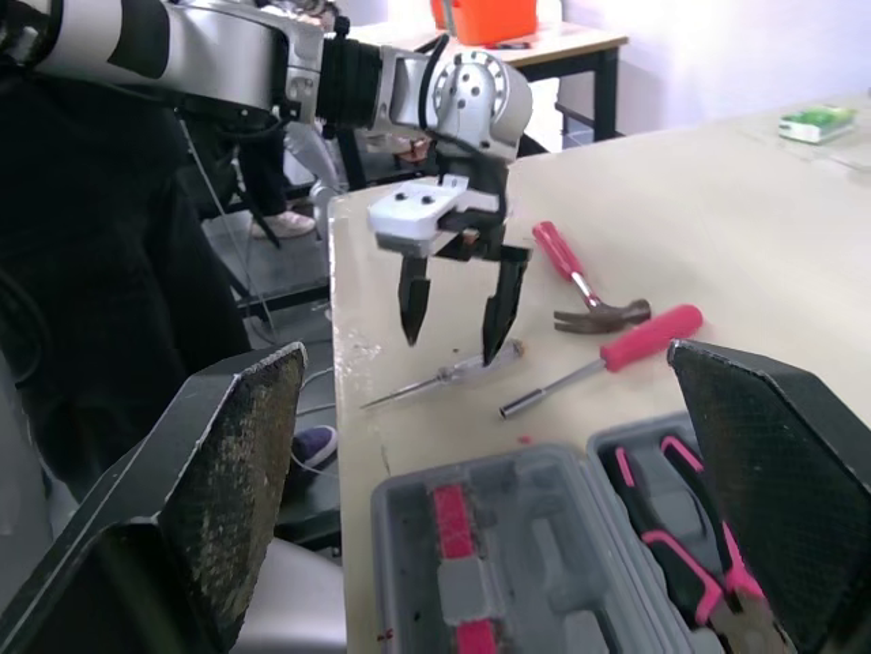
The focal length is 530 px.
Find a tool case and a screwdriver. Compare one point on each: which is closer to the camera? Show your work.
Tool case: at (515, 545), depth ≈ 27.8 cm
Screwdriver: at (682, 320), depth ≈ 37.6 cm
Compare the depths: 27.8 < 37.6
Closer to the camera: tool case
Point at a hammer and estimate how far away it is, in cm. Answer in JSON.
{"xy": [606, 319], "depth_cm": 39.9}
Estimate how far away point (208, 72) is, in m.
0.316
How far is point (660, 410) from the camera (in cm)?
34.1
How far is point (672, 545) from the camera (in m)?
0.251
